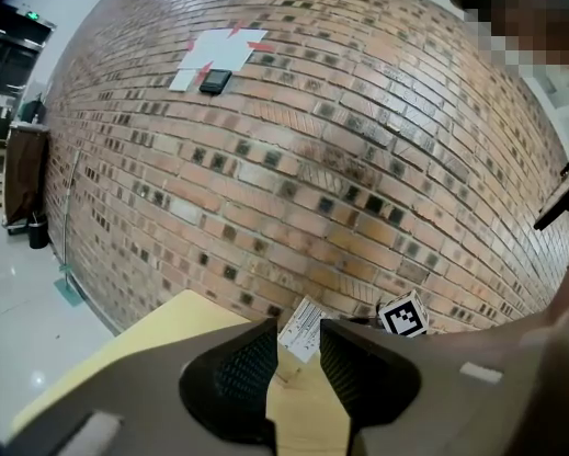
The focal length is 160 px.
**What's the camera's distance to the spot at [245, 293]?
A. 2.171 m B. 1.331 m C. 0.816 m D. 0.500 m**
D

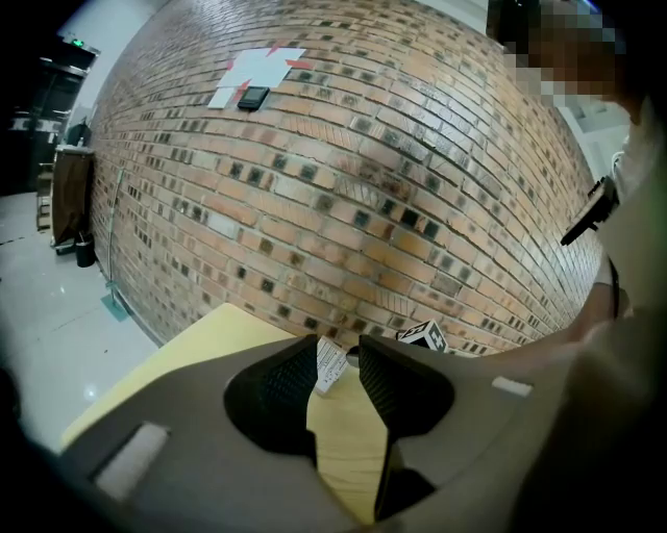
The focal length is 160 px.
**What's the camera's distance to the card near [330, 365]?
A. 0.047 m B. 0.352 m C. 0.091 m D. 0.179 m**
B

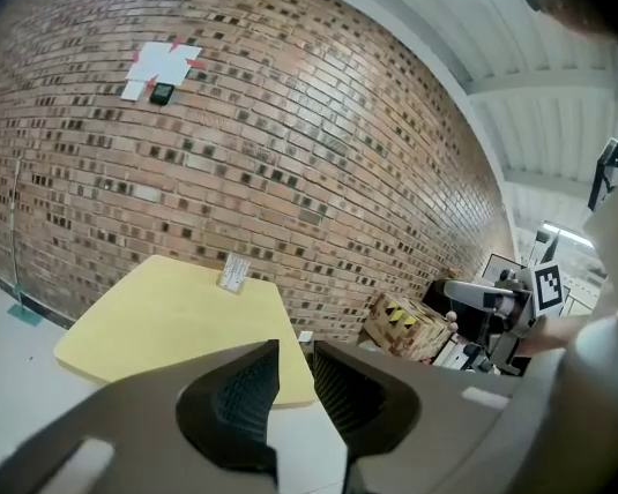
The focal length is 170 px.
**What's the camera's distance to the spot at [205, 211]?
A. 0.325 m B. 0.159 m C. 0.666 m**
C

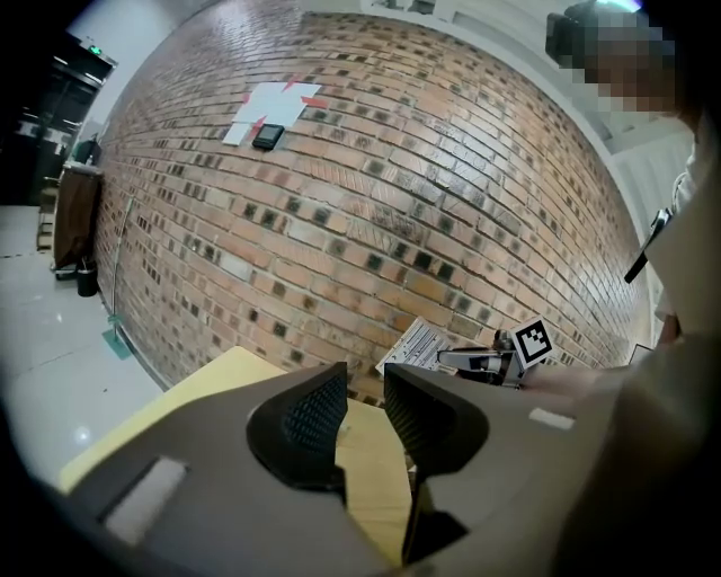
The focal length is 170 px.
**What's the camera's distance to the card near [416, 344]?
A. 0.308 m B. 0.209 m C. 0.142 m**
A

